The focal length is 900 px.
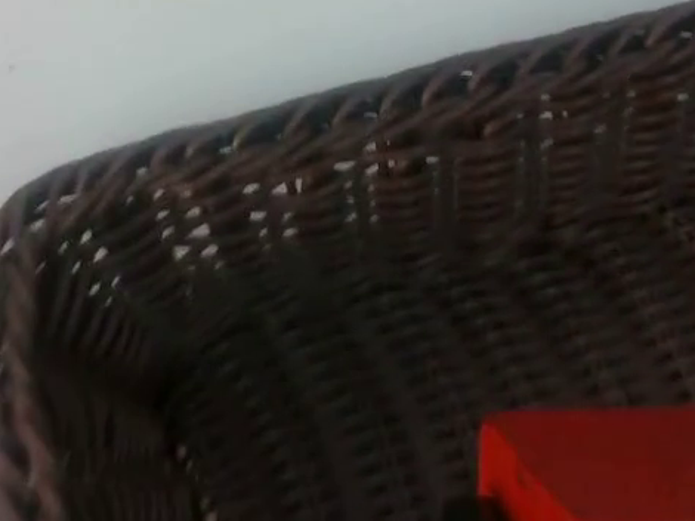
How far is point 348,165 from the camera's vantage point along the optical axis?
22.1 centimetres

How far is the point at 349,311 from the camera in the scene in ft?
0.84

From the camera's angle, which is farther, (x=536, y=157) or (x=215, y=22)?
(x=215, y=22)

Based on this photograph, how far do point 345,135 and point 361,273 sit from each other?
0.169 feet

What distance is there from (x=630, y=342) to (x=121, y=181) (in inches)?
5.77

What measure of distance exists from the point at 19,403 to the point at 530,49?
14.3 cm

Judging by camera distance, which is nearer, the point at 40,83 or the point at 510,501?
the point at 510,501

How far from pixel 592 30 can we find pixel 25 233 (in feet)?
0.47

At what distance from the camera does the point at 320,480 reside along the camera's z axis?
9.39 inches

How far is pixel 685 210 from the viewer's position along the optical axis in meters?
0.27

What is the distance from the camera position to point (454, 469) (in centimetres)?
24.2

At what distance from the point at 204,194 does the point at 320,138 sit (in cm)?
3.0

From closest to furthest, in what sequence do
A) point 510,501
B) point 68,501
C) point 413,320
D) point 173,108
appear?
point 510,501
point 68,501
point 413,320
point 173,108

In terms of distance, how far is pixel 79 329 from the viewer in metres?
0.21

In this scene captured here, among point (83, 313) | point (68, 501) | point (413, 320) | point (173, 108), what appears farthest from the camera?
point (173, 108)

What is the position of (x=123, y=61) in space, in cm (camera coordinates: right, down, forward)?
(-7.2, -6.3, 29.4)

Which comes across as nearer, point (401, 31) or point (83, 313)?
point (83, 313)

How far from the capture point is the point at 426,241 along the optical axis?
25.2 centimetres

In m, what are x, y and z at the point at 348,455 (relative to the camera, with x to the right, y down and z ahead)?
(0.000, 0.052, 0.241)

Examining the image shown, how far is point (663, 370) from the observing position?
0.26 meters

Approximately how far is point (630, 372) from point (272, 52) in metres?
0.15

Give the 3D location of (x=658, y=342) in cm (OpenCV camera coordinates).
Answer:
(8.8, 2.3, 25.8)

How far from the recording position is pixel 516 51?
225mm
